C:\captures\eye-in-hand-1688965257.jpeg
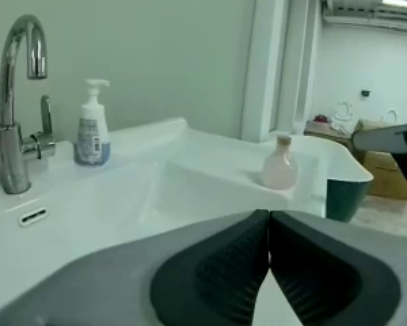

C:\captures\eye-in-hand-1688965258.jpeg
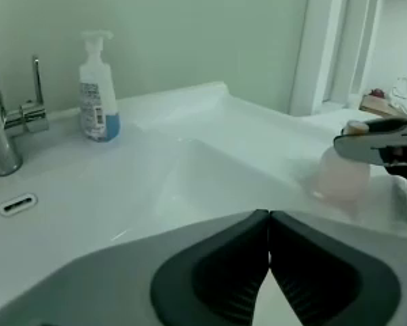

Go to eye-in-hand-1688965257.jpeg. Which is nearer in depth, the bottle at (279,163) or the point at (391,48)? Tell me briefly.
The bottle at (279,163) is nearer.
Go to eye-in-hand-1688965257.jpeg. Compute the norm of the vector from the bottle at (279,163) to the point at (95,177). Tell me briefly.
Just about 1.2 ft.
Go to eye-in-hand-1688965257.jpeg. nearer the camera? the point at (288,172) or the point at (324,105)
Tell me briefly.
Looks like the point at (288,172).
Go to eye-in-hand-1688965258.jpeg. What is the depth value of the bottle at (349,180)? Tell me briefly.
It's roughly 0.8 ft from the lens.
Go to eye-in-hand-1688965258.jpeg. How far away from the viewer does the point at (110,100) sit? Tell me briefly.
1.0 ft.
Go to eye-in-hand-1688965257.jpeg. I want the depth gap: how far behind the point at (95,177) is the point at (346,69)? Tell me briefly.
It's 8.5 ft farther away.
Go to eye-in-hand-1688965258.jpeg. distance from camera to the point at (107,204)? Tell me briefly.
I'd estimate 1.1 ft.
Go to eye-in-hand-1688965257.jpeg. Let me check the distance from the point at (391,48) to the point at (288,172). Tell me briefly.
roughly 14.3 ft
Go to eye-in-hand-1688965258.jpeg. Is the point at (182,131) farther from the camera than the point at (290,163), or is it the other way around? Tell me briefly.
Probably the point at (182,131).
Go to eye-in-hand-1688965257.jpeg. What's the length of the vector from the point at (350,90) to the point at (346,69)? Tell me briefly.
I get 1.4 ft.
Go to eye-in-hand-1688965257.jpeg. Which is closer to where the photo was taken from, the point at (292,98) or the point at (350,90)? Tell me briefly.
Closer: the point at (292,98)
